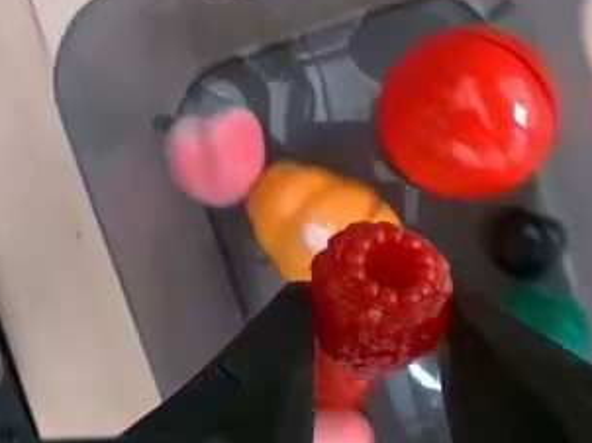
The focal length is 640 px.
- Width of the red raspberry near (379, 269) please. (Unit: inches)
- 0.8 in
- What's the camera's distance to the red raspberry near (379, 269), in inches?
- 4.0 in
